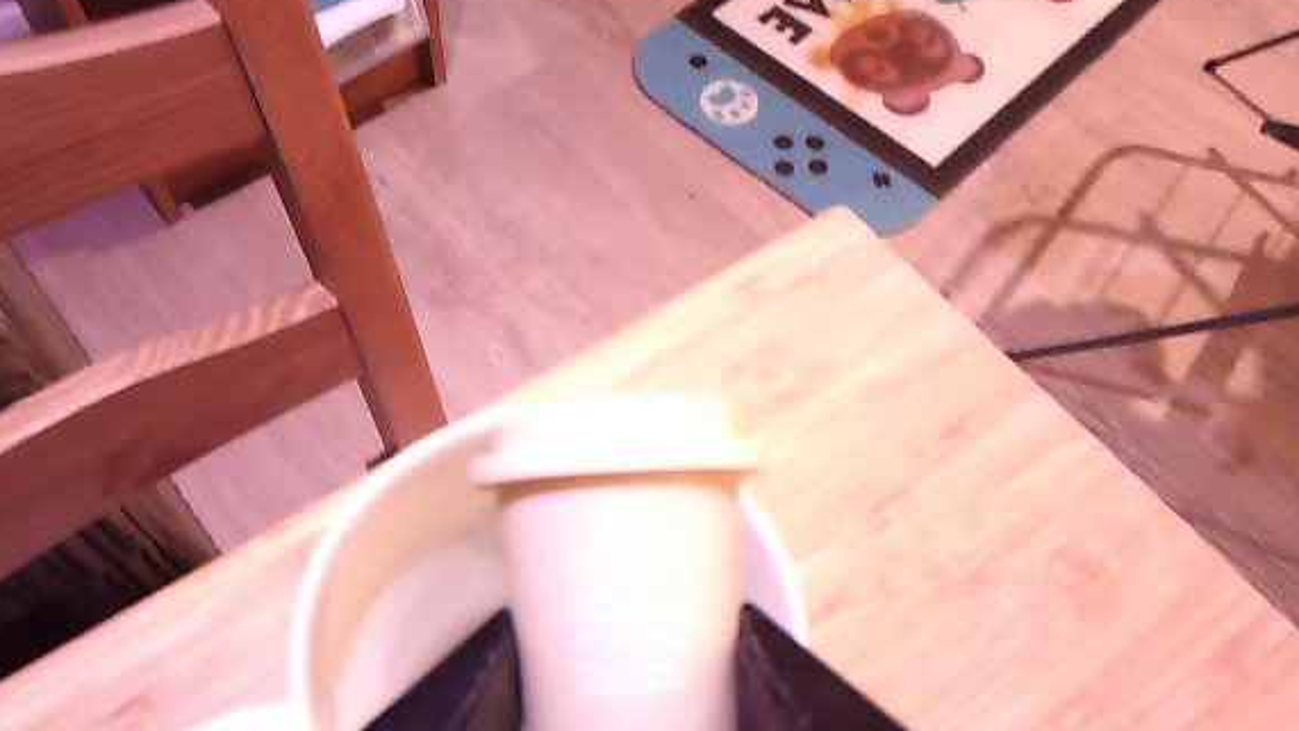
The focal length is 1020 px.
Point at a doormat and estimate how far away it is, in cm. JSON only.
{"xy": [881, 48], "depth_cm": 139.5}
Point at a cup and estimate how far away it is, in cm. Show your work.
Location: (613, 483)
Opposite edges: (513, 607), (739, 584)
Size in pixels = √((739 - 513)² + (607 - 584)²) = 227 px
Physical size ≈ 2.6 cm
Depth = focal length · physical size / size in pixels = 1020 · 2.6 / 227 = 11.7 cm
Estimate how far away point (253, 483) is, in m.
1.08
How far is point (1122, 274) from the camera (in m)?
1.23
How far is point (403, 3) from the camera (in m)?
1.20
